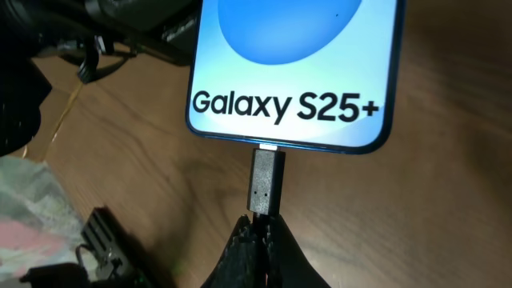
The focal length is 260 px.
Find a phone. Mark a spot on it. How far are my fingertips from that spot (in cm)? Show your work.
Where the fingertips would meet: at (252, 238), depth ≈ 9.5 cm
Phone: at (294, 70), depth ≈ 7.7 cm
Forward = object depth - fingertip depth = 7.7 - 9.5 = -1.8 cm
Right of the fingertips ≈ 1.2 cm
Down from the fingertips ≈ -5.6 cm
Straight-line distance = √(forward² + right² + down²) = √((-1.8)² + 1.2² + (-5.6)²) = 6.0 cm
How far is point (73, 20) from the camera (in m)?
0.118
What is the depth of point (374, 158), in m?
0.294
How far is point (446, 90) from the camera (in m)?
0.278
